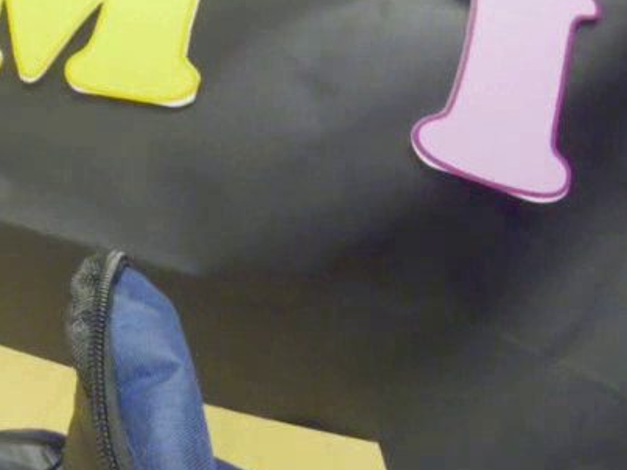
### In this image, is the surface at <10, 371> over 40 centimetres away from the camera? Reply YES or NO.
YES

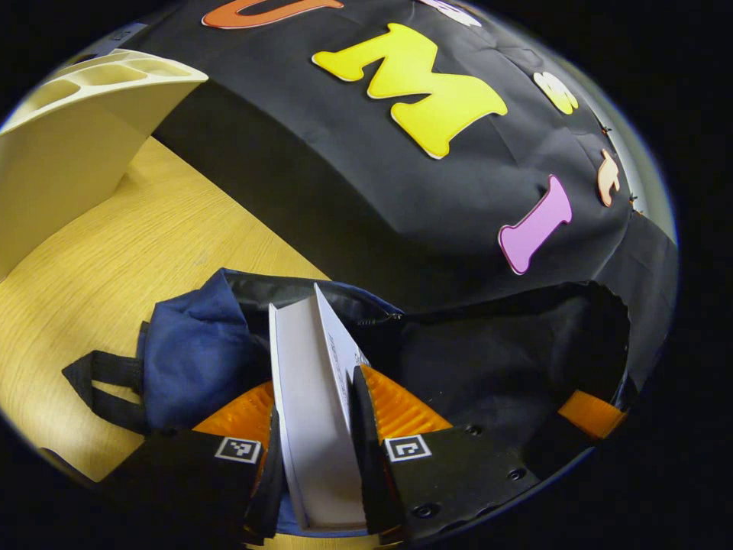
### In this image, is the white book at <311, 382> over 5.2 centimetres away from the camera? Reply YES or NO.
YES

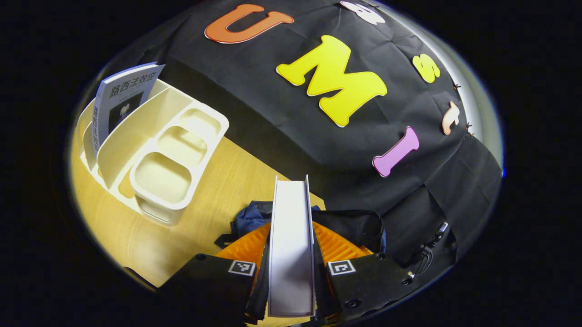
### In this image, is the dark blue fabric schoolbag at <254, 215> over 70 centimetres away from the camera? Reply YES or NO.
NO

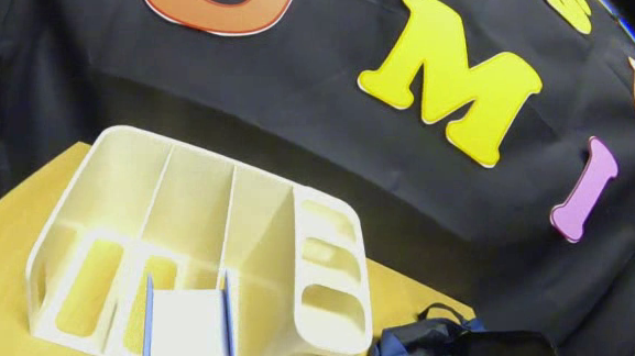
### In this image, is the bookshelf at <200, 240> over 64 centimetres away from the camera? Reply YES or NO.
NO

